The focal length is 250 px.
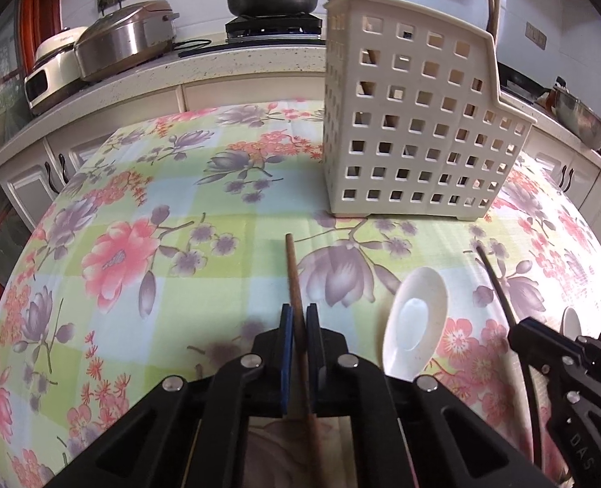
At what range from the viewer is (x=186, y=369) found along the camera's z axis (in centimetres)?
11.1

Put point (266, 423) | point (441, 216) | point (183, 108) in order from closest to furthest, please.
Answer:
1. point (266, 423)
2. point (441, 216)
3. point (183, 108)

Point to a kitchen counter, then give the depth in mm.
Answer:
(218, 57), 282 mm

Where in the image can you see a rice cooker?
(123,40)

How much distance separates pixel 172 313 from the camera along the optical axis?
5.19 inches

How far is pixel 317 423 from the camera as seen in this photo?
0.314 feet

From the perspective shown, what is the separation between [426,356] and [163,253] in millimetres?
178

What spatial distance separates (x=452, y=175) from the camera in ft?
0.49

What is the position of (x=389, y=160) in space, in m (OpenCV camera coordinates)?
(0.055, -0.051, 0.145)

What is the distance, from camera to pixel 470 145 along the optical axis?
130mm

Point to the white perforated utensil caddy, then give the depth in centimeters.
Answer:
(416, 143), 13.4 centimeters

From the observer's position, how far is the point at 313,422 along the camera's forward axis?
0.315ft

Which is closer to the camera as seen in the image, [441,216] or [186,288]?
[186,288]

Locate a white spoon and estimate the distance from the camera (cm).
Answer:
(414, 316), 12.7 cm

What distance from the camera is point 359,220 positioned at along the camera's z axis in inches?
7.25

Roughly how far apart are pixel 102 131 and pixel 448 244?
576 millimetres

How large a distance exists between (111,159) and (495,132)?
41.7cm

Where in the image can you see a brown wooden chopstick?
(293, 267)

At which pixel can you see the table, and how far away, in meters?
(135, 184), 0.219 meters

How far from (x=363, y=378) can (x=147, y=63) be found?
73.6cm

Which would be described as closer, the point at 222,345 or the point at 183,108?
the point at 222,345

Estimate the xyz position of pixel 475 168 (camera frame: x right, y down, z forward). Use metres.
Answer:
(0.124, -0.054, 0.144)

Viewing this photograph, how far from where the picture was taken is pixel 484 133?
0.12 m
